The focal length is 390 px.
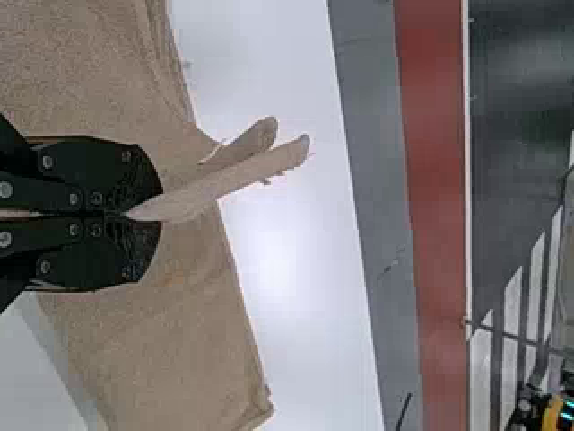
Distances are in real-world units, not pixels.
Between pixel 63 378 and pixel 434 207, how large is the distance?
2724 millimetres

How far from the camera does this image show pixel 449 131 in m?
2.711

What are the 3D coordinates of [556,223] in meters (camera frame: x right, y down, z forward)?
(3.764, 0.113, 5.299)

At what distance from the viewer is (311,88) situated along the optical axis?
1.515 feet

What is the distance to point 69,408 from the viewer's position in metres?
0.323

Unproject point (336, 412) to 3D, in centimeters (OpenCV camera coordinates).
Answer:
(7.8, 31.1, 61.2)

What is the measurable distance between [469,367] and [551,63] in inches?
130.98

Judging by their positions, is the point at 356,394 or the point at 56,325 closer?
the point at 56,325

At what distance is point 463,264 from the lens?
3199 millimetres

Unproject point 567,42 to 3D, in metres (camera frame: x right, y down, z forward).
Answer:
(3.335, -2.058, 4.495)

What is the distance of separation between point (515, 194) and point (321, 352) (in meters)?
3.956

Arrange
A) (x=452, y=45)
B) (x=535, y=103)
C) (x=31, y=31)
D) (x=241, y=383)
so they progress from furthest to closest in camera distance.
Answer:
(x=535, y=103) → (x=452, y=45) → (x=241, y=383) → (x=31, y=31)

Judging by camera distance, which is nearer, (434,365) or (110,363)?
(110,363)

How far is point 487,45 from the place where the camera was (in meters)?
2.887

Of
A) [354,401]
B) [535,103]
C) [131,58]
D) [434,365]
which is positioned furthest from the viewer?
[535,103]

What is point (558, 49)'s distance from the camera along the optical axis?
4259 millimetres

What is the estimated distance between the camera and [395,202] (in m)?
2.409

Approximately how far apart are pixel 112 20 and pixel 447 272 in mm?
3122

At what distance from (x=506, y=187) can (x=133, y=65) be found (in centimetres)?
396.2

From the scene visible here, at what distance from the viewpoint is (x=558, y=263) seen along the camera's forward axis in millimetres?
5740

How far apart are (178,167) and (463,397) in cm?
407.9

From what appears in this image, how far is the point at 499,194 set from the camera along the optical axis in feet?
11.387

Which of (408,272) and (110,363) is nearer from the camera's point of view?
(110,363)
